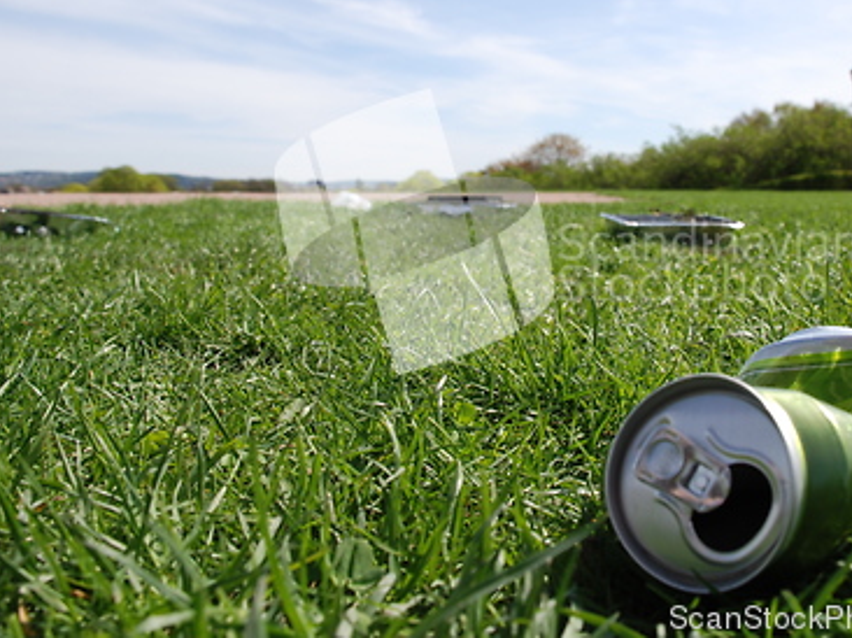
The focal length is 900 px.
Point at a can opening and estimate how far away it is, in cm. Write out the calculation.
Position in the image: (736, 511)
Edges: (711, 548), (764, 473)
Size in pixels = sqrt((764 - 711)**2 + (548 - 473)**2) = 92 px
Physical size ~ 2.5 cm
Depth = focal length * physical size / size in pixels = 900 * 2.5 / 92 = 24.5 cm
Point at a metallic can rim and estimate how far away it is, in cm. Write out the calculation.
Position in the image: (776, 476)
Edges: (699, 373), (725, 590)
Size in pixels = sqrt((725 - 699)**2 + (590 - 373)**2) = 219 px
Physical size ~ 5.4 cm
Depth = focal length * physical size / size in pixels = 900 * 5.4 / 219 = 22.2 cm
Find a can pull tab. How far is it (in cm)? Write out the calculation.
Position in the image: (683, 471)
Edges: (643, 445), (727, 497)
Size in pixels = sqrt((727 - 643)**2 + (497 - 445)**2) = 99 px
Physical size ~ 2.5 cm
Depth = focal length * physical size / size in pixels = 900 * 2.5 / 99 = 22.7 cm
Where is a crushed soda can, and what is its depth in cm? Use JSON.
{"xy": [778, 457], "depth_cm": 21.8}
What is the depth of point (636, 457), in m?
0.24
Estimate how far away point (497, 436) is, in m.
0.36
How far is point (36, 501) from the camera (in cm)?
27.5
